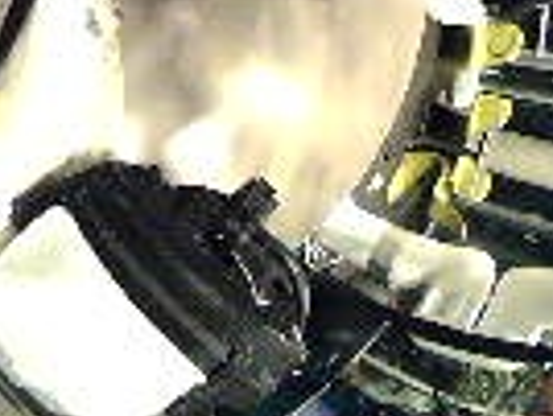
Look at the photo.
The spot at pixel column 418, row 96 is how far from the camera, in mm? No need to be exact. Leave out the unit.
2647
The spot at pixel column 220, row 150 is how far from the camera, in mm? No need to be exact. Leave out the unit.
290
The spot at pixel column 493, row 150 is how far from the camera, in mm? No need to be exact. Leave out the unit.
3460
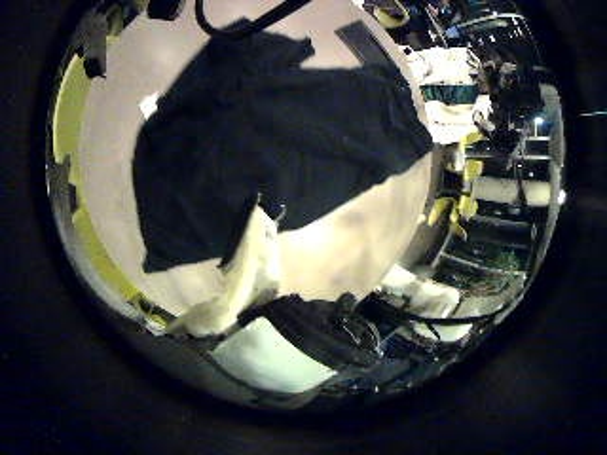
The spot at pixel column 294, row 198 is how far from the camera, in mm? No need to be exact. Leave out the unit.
176
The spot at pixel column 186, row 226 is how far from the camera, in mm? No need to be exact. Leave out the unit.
126
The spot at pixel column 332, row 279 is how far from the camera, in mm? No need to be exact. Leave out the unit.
231
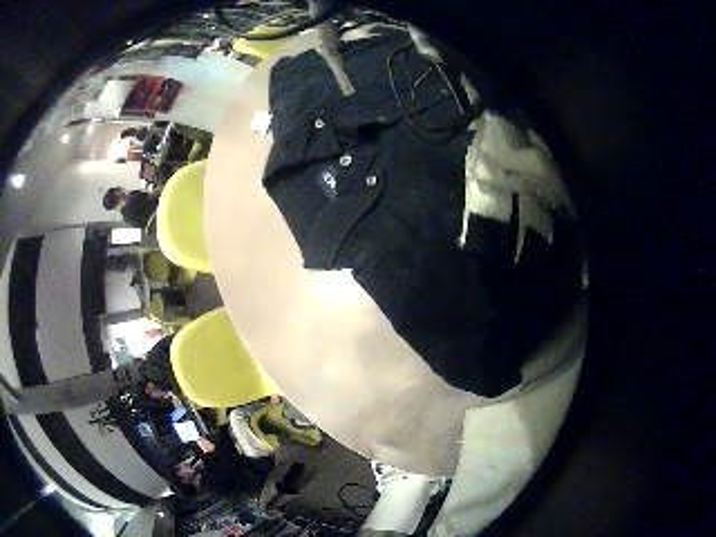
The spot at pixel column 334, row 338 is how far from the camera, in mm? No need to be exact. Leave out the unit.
164
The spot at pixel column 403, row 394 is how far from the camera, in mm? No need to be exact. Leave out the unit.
121
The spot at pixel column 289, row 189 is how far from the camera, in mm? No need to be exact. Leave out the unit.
161
